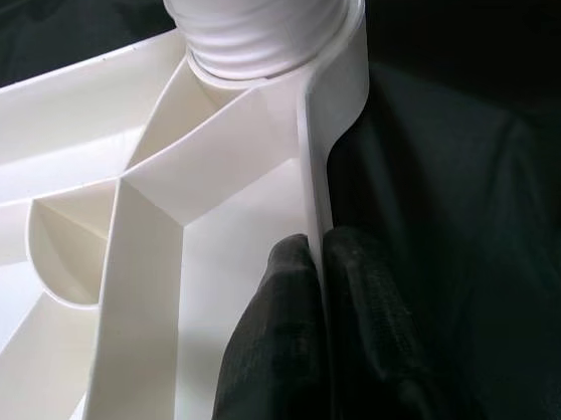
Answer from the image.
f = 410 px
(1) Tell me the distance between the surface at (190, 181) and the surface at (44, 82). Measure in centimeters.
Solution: 8.5 centimetres
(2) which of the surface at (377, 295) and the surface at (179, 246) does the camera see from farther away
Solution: the surface at (179, 246)
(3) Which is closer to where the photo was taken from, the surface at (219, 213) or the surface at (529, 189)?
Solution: the surface at (529, 189)
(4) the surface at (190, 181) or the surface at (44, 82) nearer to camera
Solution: the surface at (190, 181)
